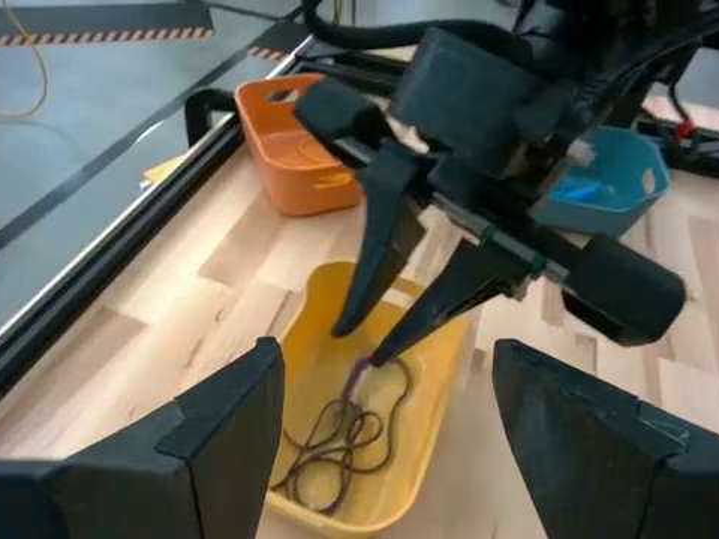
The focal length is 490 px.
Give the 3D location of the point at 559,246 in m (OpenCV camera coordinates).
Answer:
(0.084, -0.010, 0.205)

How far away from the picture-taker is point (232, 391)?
78 mm

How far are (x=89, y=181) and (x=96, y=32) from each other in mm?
1344

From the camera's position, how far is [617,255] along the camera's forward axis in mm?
180

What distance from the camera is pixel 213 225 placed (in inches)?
16.36

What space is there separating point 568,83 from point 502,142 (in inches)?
2.57

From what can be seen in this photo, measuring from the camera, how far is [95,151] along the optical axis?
1.879 metres

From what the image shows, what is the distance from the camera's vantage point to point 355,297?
0.230 meters

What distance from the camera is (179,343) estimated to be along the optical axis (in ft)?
1.089

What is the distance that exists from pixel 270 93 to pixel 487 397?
0.351 meters

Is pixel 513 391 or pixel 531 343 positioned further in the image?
pixel 531 343

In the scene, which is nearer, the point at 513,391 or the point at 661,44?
the point at 513,391

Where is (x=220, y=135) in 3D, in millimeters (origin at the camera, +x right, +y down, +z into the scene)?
(-137, -132, 476)

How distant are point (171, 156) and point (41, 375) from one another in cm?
176.7

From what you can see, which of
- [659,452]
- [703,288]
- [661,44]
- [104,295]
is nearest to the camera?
[659,452]

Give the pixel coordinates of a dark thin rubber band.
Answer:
[352,387]

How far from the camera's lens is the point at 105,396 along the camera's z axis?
0.300 metres

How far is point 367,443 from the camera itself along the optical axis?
0.290m
